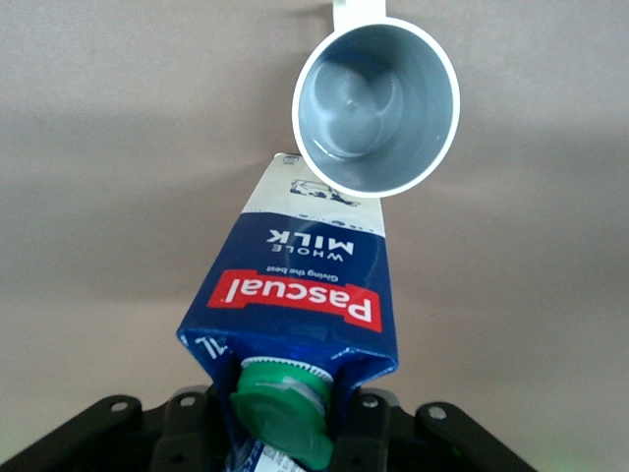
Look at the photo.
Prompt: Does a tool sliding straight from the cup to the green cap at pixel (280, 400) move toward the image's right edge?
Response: No

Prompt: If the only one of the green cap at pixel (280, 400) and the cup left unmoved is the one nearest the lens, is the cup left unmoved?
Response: No

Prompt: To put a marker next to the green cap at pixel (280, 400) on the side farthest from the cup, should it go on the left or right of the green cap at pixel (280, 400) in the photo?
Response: Left

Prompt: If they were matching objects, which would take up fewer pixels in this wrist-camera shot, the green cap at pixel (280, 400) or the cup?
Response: The cup

